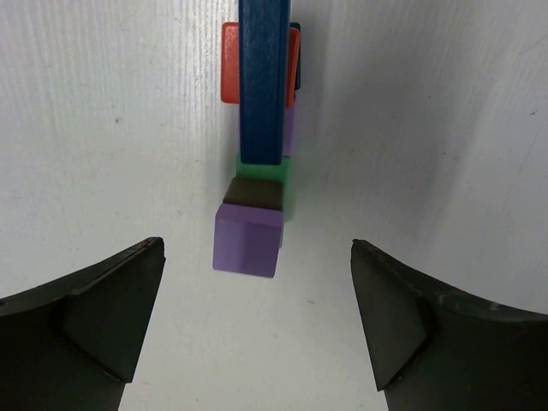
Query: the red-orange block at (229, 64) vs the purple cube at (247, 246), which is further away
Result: the purple cube
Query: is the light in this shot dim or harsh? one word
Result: dim
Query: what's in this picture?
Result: a bunch of colorful blocks stacked or lined up on a pale surface, with two dark gripper fingers reaching in from the bottom corners.
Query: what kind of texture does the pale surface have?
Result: faint wood-grain streaks
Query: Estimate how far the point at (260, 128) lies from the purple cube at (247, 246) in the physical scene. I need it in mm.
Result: 62 millimeters
